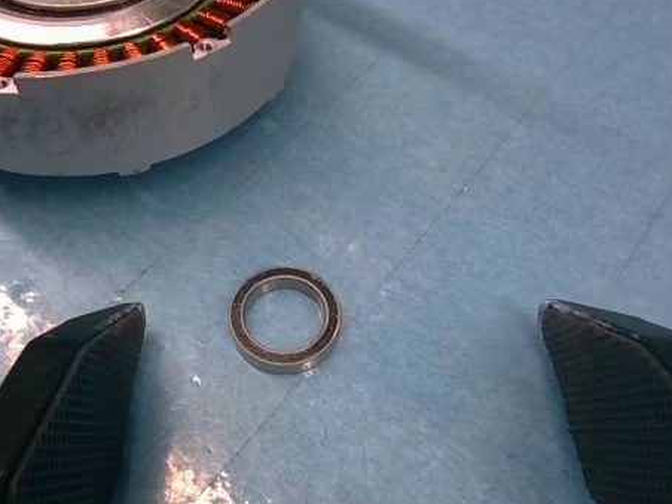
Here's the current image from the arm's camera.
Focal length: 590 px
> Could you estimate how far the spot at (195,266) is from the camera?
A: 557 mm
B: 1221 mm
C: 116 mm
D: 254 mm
C: 116 mm
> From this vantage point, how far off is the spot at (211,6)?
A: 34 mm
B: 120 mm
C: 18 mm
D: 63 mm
B: 120 mm
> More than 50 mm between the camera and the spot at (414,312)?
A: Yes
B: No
A: Yes
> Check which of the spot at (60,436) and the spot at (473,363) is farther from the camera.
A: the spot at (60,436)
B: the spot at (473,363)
B: the spot at (473,363)
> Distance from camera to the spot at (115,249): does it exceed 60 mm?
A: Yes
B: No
A: Yes
